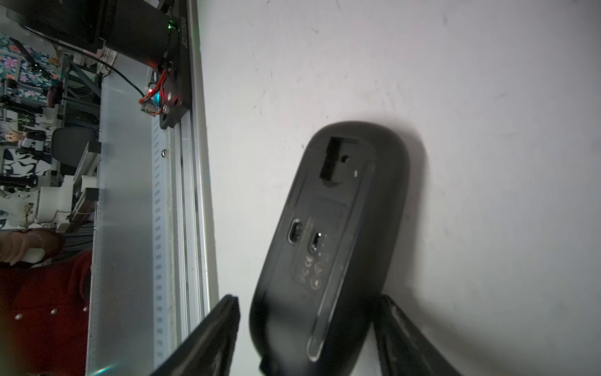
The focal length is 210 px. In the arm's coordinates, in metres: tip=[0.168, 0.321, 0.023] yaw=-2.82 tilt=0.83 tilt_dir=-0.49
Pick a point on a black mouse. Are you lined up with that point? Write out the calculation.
Black mouse: at (335, 211)
Where the gripper would land, going straight down: (303, 307)
Offset right in the picture ≈ 0.019 m
Offset up in the picture ≈ 0.040 m
Picture right, in the arm's axes = (cos(yaw), sin(yaw)) = (cos(-2.82), sin(-2.82)) = (-0.949, -0.316)
Picture up, in the arm's axes = (-sin(yaw), cos(yaw)) = (0.316, -0.949)
Move = offset right · picture right + offset up · picture up = 0.019 · (-0.949, -0.316) + 0.040 · (0.316, -0.949) = (-0.005, -0.044) m
New position = tip + move = (0.168, 0.321) + (-0.005, -0.044) = (0.163, 0.277) m
Length of the move = √((-0.005)² + (-0.044)²) = 0.044 m
Lined up (within 0.02 m)? 0.044 ≥ 0.02, so no
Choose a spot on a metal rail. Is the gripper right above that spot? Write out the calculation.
Metal rail: at (194, 194)
Where the gripper would land, going straight down: (303, 307)
Offset right in the picture ≈ -0.152 m
Offset up in the picture ≈ 0.054 m
Picture right, in the arm's axes = (cos(yaw), sin(yaw)) = (cos(-2.82), sin(-2.82)) = (-0.949, -0.316)
Picture up, in the arm's axes = (-sin(yaw), cos(yaw)) = (0.316, -0.949)
Move = offset right · picture right + offset up · picture up = -0.152 · (-0.949, -0.316) + 0.054 · (0.316, -0.949) = (0.161, -0.003) m
New position = tip + move = (0.168, 0.321) + (0.161, -0.003) = (0.329, 0.318) m
Length of the move = √(0.161² + (-0.003)²) = 0.161 m
Lined up (within 0.02 m)? 0.161 ≥ 0.02, so no
